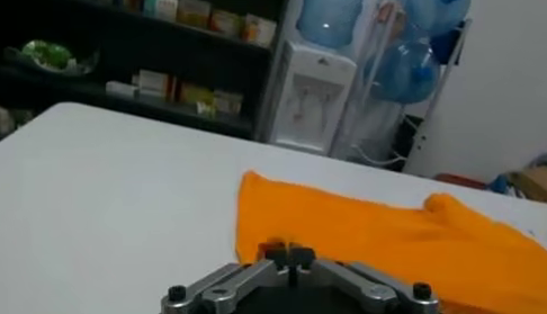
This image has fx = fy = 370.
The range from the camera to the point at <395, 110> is 211.8 cm.
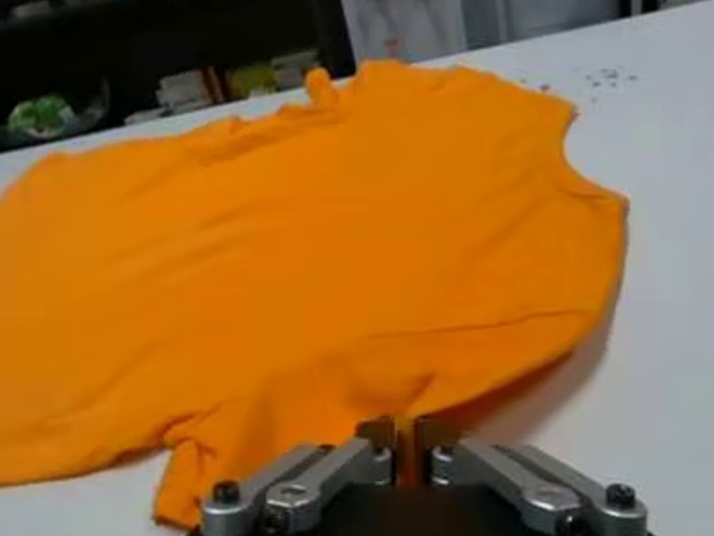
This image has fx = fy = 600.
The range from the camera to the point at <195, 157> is 55.5 cm.
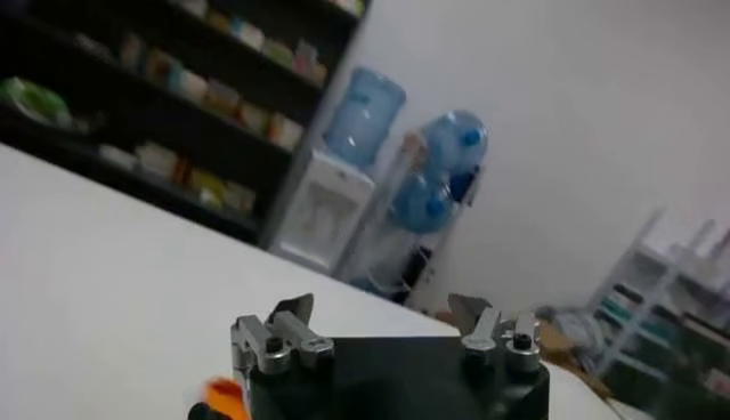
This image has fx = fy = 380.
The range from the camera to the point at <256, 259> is 56.9 cm.
